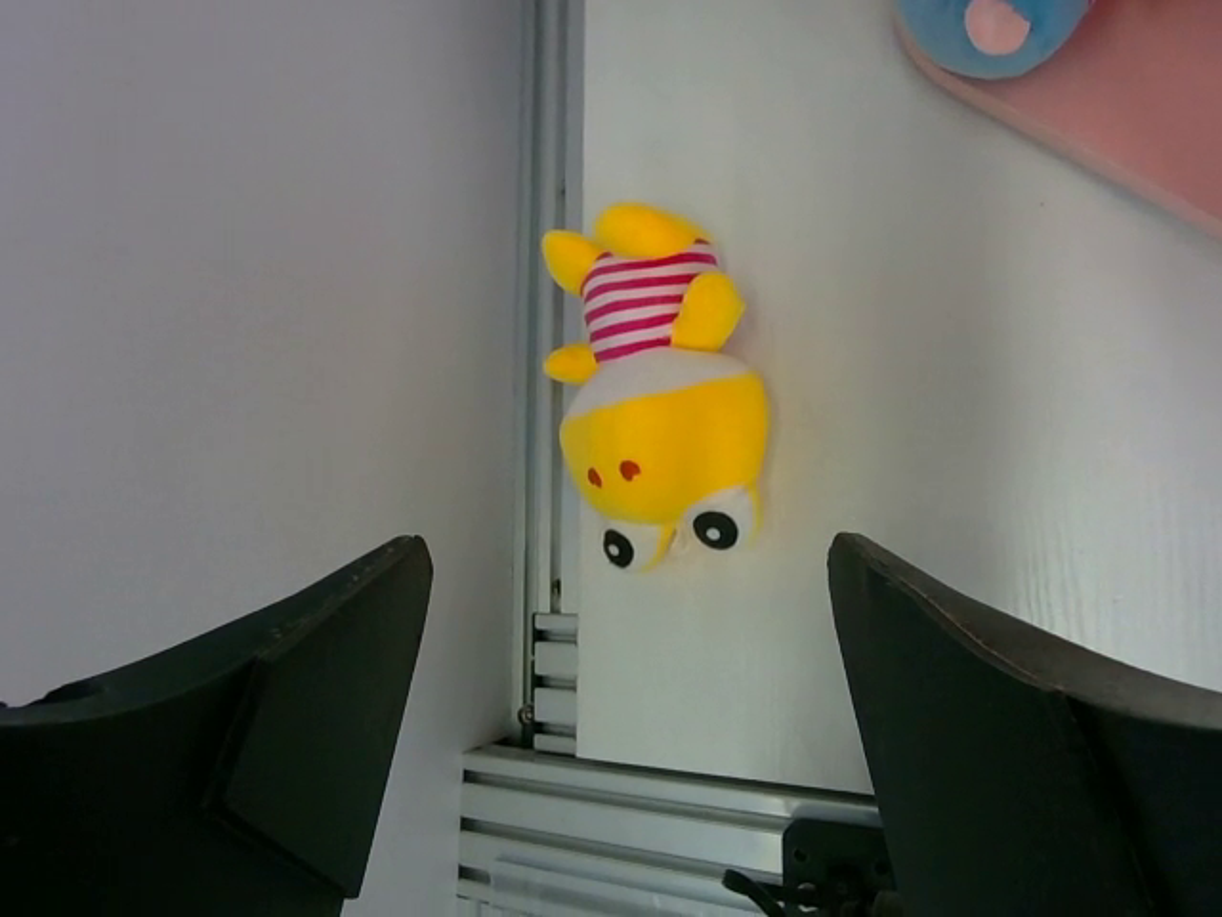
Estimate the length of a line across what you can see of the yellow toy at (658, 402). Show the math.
Real size ≈ 17.0 cm
Opposite edges: (612, 206), (689, 529)
Size in the image = √((689 − 612)² + (529 − 206)²) = 332 px
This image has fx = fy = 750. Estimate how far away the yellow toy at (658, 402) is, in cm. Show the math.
Distance = focal length × real size ÷ size in the image = 750 × 17.0 ÷ 332 = 38.4 cm
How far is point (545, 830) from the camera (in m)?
0.456
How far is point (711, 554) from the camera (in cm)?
43.2
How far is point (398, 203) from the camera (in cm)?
45.2
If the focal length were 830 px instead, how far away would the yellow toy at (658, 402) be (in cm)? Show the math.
Distance = focal length × real size ÷ size in the image = 830 × 17.0 ÷ 332 = 42.5 cm
